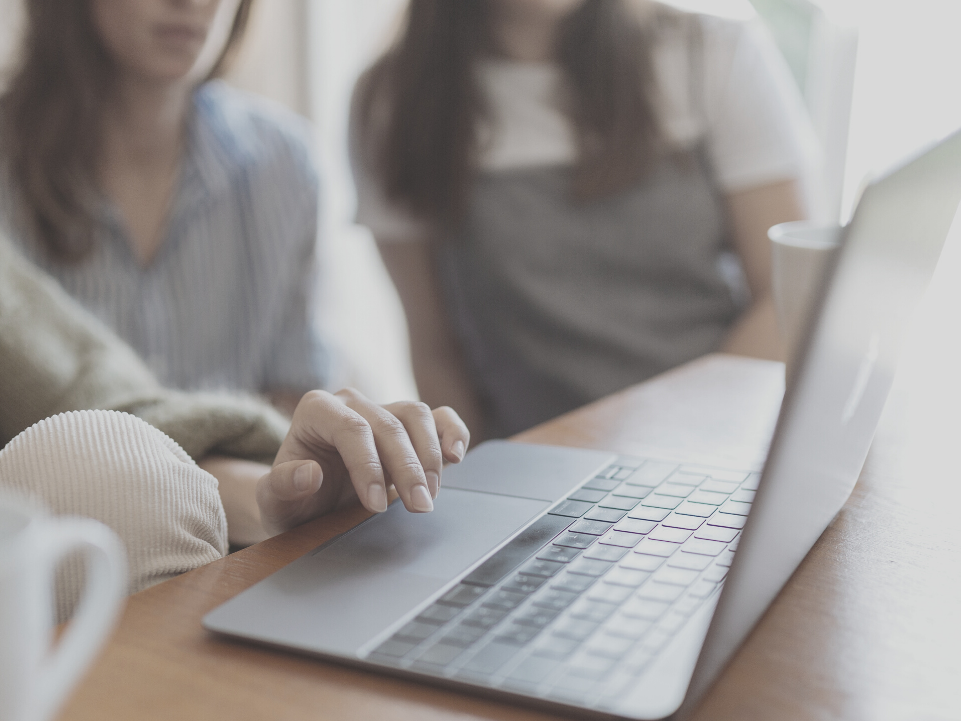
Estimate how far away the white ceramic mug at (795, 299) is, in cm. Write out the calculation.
Edge pixels: (843, 228), (788, 364)
Actual span ~ 8.7 cm
Span in pixels = sqrt((843 - 788)**2 + (364 - 228)**2) = 147 px
Focal length ~ 1020 px
Depth = focal length * actual span / span in pixels = 1020 * 8.7 / 147 = 60.4 cm
